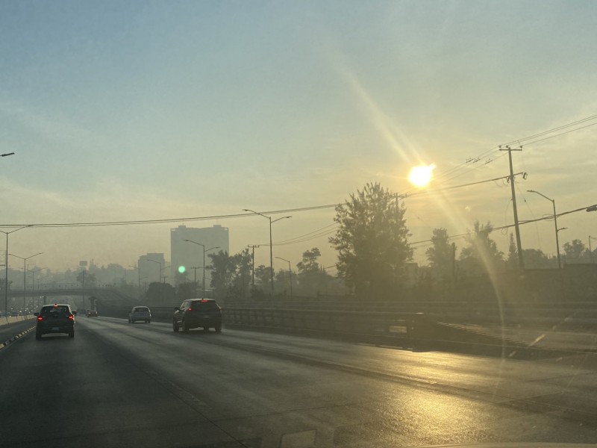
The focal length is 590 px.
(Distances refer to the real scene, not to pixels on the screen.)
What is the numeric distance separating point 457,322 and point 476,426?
26.0m

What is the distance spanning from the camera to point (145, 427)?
8406 millimetres

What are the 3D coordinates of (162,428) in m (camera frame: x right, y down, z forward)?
(-1.93, 2.89, 8.32)

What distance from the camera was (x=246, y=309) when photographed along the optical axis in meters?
38.8

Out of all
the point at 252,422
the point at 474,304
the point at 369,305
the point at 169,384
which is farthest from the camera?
the point at 369,305

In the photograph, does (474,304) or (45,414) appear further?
(474,304)

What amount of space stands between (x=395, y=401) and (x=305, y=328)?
22.2m

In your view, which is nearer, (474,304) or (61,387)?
(61,387)

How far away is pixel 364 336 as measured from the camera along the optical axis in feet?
82.9

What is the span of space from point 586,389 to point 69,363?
1441 centimetres

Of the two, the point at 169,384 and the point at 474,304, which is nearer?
the point at 169,384

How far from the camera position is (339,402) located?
387 inches

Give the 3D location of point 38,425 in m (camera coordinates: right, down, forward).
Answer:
(-3.88, 3.01, 8.79)

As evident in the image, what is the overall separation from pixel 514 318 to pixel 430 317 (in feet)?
33.7

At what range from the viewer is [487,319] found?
32.5m

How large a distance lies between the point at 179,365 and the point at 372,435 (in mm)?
9817

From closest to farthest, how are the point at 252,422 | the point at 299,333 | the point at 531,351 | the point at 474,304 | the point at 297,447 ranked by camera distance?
the point at 297,447 < the point at 252,422 < the point at 531,351 < the point at 299,333 < the point at 474,304

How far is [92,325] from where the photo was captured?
53.0 m

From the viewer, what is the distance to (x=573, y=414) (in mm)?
8148

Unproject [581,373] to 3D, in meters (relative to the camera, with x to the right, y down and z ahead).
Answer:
(5.89, 3.11, 12.24)

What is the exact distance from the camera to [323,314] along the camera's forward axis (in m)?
30.2

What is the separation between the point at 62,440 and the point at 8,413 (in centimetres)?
275

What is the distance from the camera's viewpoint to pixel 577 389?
10.3 meters
